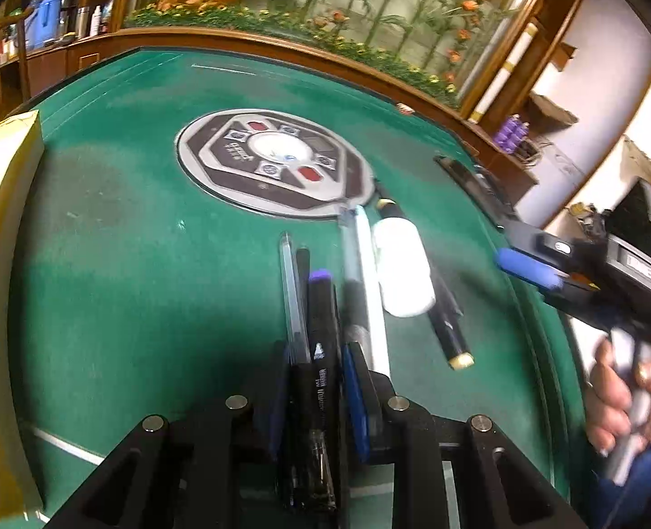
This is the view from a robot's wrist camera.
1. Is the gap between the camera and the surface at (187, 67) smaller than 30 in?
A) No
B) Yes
B) Yes
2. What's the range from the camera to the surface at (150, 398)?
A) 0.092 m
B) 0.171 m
A) 0.092 m
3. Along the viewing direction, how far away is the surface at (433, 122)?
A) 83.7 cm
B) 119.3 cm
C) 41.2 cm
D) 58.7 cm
D) 58.7 cm
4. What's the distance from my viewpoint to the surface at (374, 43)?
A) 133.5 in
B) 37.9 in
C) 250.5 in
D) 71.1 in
B) 37.9 in
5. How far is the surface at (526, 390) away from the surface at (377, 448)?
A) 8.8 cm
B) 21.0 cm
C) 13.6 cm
B) 21.0 cm
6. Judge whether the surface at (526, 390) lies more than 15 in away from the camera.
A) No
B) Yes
A) No
